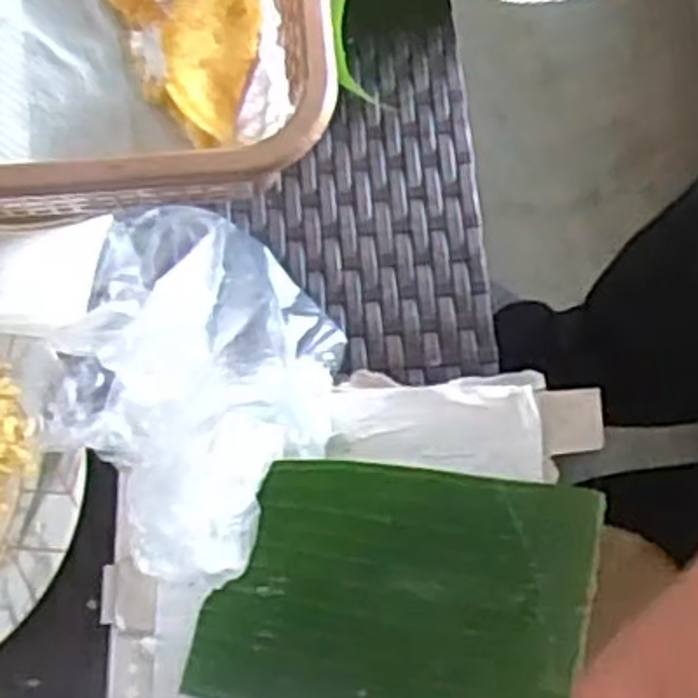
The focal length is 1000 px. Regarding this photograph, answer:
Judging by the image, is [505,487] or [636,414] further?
[636,414]

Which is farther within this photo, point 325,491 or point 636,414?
point 636,414

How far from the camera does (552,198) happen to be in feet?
4.43

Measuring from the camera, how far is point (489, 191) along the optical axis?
1330mm

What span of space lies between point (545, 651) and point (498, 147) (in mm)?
913

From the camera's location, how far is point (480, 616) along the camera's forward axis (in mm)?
505

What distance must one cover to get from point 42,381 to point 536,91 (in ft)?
3.12

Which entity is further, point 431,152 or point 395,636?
point 431,152

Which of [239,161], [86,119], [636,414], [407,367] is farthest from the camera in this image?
[636,414]

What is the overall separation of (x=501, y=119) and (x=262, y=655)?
94.6 cm

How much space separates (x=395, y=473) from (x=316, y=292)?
0.11 meters

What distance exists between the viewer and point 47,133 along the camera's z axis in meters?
0.48

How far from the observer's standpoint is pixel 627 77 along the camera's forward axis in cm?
131.5

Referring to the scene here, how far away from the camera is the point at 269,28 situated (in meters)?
0.48

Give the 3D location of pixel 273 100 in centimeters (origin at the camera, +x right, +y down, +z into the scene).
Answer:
(-3.6, -11.8, 47.3)

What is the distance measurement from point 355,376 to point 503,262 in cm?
87.2

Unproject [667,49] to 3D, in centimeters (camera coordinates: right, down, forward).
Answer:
(40.9, -38.5, 130.9)

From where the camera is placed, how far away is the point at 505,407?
0.53 meters

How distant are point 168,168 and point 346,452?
0.19m

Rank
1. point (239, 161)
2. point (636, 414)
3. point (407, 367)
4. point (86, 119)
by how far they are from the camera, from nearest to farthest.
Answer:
point (239, 161) < point (86, 119) < point (407, 367) < point (636, 414)

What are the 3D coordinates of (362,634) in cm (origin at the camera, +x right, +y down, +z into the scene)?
(0.6, 14.2, 50.0)

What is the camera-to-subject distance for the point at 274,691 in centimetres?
49.2

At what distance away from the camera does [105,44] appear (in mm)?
493
